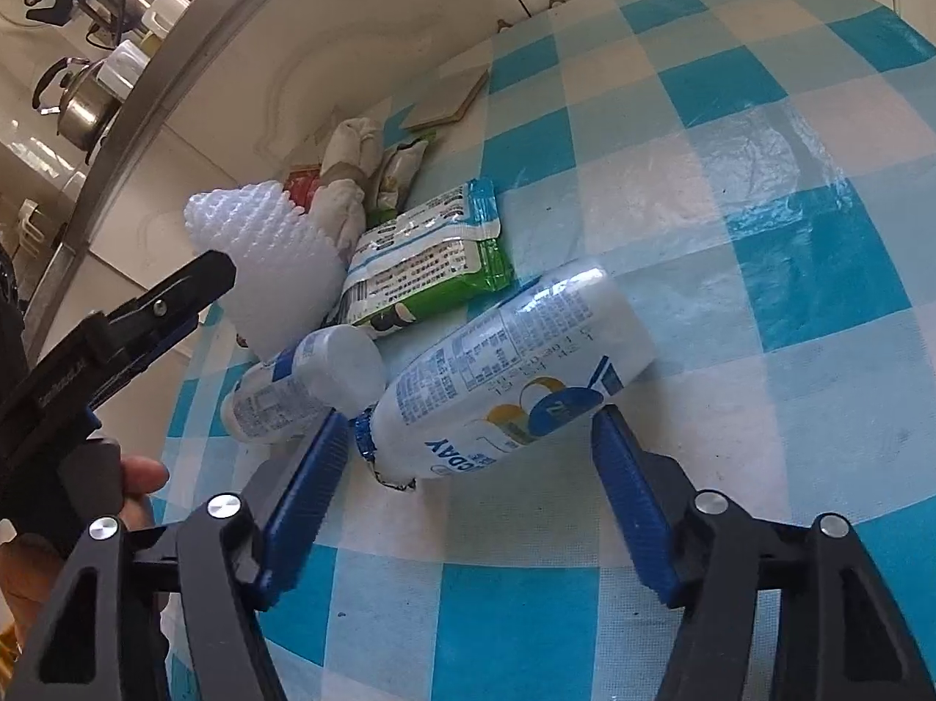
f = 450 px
If you listed the objects in the order a Hebrew reader scans a line, which comes first, the large bottle at (514, 371) or the small bottle at (302, 379)?
A: the large bottle B: the small bottle
=> A
Which way, right or left in the camera's view, would the small bottle at (302, 379) move if kicked on the side turned away from the large bottle at (514, 371)?
A: left B: right
=> B
